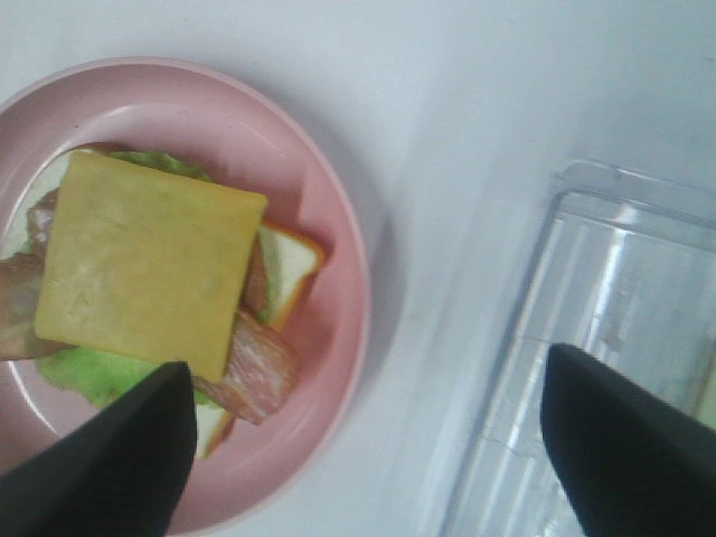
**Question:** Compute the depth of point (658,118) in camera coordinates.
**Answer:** 23.7 centimeters

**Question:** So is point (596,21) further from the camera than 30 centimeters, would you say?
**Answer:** no

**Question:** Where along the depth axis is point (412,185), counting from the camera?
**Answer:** 25.0 centimeters

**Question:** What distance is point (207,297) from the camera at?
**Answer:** 22.7 centimeters

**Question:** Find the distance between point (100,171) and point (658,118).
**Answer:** 23.5 centimeters

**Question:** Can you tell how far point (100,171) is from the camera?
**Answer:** 23.5 centimeters

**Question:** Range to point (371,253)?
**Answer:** 25.5 centimeters

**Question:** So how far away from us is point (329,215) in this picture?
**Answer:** 24.1 centimeters

